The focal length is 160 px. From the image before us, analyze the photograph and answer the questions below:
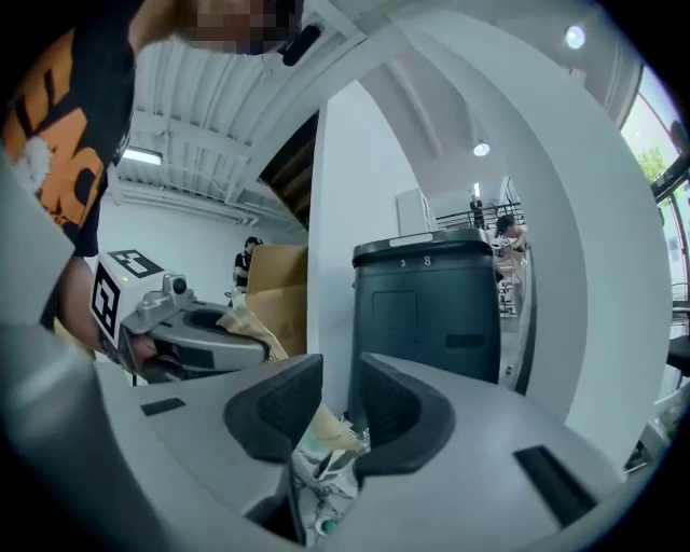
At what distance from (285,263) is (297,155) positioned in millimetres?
1528

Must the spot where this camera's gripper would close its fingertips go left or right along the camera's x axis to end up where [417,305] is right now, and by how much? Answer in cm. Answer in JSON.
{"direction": "right", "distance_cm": 24.2}

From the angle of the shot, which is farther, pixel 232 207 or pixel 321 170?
pixel 232 207

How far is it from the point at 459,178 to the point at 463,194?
2.157 feet

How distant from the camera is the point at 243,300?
74.8cm

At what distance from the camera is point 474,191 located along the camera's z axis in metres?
3.54

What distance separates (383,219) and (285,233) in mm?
2991

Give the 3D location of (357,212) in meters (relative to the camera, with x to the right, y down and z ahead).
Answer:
(0.087, -0.391, 1.032)

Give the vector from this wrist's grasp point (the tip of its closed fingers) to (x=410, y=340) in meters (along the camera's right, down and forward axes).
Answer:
(0.221, 0.168, 0.378)

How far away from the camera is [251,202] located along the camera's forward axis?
2529mm

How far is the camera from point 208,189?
213.4 cm

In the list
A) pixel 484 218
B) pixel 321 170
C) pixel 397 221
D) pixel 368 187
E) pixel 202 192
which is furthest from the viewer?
pixel 484 218

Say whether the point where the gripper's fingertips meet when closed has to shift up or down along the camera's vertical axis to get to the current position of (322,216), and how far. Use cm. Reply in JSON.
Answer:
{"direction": "up", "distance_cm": 34.2}

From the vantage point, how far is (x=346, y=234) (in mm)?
931

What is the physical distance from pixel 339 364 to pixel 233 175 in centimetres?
269.4

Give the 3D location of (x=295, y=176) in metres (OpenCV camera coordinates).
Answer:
(-0.639, -1.274, 1.930)

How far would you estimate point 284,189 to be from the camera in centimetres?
214.2

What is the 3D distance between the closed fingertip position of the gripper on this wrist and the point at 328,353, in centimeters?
73.2

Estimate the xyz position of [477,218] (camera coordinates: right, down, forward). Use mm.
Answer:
(3768, -1530, 3736)

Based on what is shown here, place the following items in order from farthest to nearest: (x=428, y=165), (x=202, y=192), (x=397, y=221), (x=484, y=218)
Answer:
1. (x=484, y=218)
2. (x=428, y=165)
3. (x=202, y=192)
4. (x=397, y=221)

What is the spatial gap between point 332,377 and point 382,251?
0.67m

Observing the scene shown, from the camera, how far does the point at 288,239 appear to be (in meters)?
3.75

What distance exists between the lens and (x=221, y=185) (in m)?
2.12

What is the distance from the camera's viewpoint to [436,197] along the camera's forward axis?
410.5 cm

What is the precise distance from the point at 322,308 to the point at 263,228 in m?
3.29

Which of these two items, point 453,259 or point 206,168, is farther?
point 206,168

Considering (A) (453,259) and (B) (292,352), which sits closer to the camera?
(A) (453,259)
